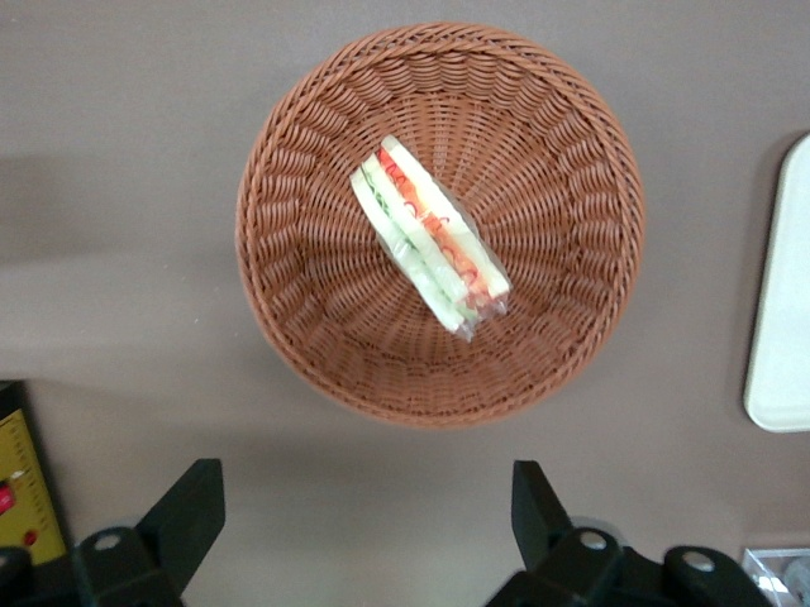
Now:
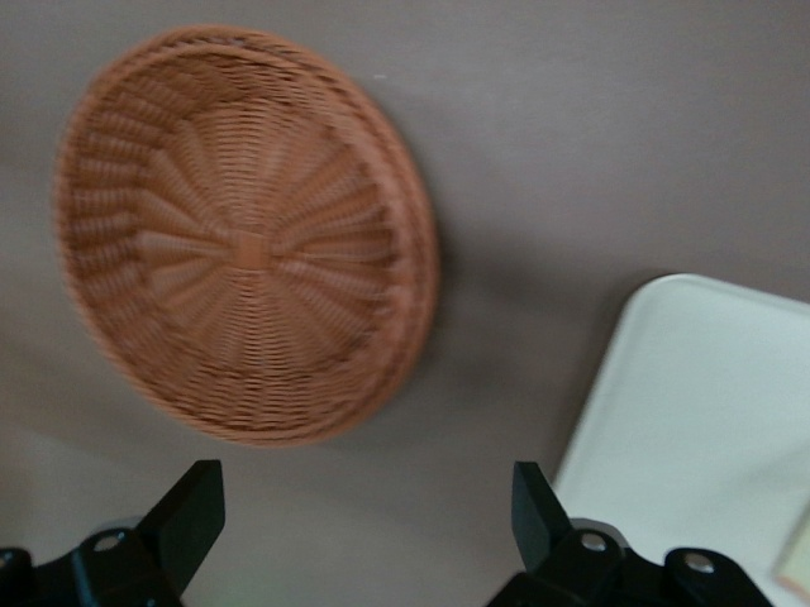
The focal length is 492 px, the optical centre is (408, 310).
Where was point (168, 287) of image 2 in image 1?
[351, 310]
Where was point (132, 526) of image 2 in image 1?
on the gripper
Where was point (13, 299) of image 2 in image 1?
[175, 387]
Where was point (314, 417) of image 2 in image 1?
[548, 369]
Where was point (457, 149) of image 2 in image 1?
[599, 84]
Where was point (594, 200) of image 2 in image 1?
[729, 88]
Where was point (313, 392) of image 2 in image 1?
[527, 351]
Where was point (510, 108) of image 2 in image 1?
[638, 31]
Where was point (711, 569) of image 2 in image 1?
on the gripper
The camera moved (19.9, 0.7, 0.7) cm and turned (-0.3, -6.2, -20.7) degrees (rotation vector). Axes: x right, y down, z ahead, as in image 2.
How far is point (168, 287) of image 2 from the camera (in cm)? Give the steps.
Match in image 1: (351, 310)
Lens distortion: small
Without the rotation = (351, 310) rotated by (0.3, 6.2, 20.7) degrees = (407, 297)
Disparity in x = 407 − 168 = 239 px
Pixels from centre = 407 − 408 = -1 px
Depth = (focal length × move right − pixels from centre × move ahead) ÷ disparity = (492 × 19.9 − (-1) × 0.7) ÷ 239 = (9790.8 − (-0.7)) ÷ 239 = 9791.5 ÷ 239 = 41.0 cm
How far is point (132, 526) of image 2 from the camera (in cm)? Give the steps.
Match in image 1: it moves with the camera, so can't triangulate
Depth by eye ≈ 11.2 cm
